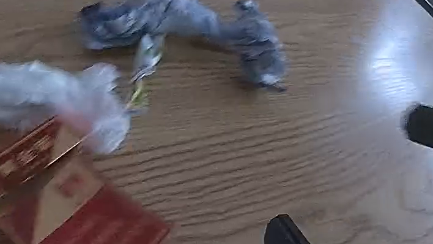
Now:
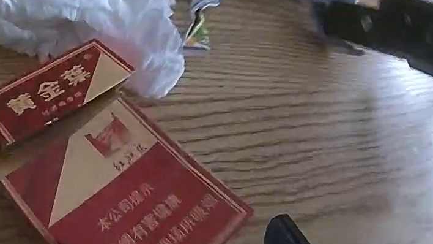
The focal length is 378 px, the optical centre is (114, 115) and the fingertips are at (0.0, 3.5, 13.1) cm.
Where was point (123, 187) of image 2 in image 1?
[80, 219]
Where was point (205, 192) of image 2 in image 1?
[139, 218]
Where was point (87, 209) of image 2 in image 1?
[56, 235]
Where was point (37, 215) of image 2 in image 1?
[23, 242]
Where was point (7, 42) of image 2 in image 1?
out of view
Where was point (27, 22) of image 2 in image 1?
[7, 106]
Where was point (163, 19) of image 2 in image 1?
[106, 93]
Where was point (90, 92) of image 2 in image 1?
[54, 155]
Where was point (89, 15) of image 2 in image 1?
[51, 98]
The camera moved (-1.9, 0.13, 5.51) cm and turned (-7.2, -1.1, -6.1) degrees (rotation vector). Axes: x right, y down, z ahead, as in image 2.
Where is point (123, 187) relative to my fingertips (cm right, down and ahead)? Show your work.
In image 1: (80, 219)
Lens distortion: small
Corrected for the turn = (80, 219) rotated by (7.2, 1.1, 6.1) degrees = (80, 166)
Disparity in x = 80 − 123 = -43 px
Pixels from centre = 80 − 114 = -34 px
Depth = (focal length × move right − pixels from centre × move ahead) ÷ disparity = (378 × (-1.9) − (-34) × 5.51) ÷ (-43) = (-718.2 − (-187.34)) ÷ (-43) = -530.86 ÷ (-43) = 12.3 cm
Right of the camera = (x − centre x) × depth ÷ focal length = (123 − 114) × 12.3 ÷ 378 = 0.3 cm
Down from the camera = (y − centre y) × depth ÷ focal length = (187 − 115) × 12.3 ÷ 378 = 2.3 cm
Offset = (right, down, depth) − fingertips = (0.3, 2.3, 12.3) − (0.0, 3.5, 13.1) = (0.3, -1.2, -0.8) cm
Between the fingers? maybe
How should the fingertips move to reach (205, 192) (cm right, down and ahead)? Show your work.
In image 1: (139, 218)
Lens distortion: small
Corrected for the turn = (139, 218) rotated by (7.2, 1.1, 6.1) degrees = (137, 171)
Disparity in x = 137 − 205 = -68 px
Pixels from centre = 137 − 114 = 23 px
Depth = (focal length × move right − pixels from centre × move ahead) ÷ disparity = (378 × (-1.9) − 23 × 5.51) ÷ (-68) = (-718.2 − 126.73) ÷ (-68) = -844.93 ÷ (-68) = 12.4 cm
Right of the camera = (x − centre x) × depth ÷ focal length = (205 − 114) × 12.4 ÷ 378 = 3.0 cm
Down from the camera = (y − centre y) × depth ÷ focal length = (192 − 115) × 12.4 ÷ 378 = 2.5 cm
Offset = (right, down, depth) − fingertips = (3.0, 2.5, 12.4) − (0.0, 3.5, 13.1) = (3.0, -1.0, -0.7) cm
Between the fingers? maybe
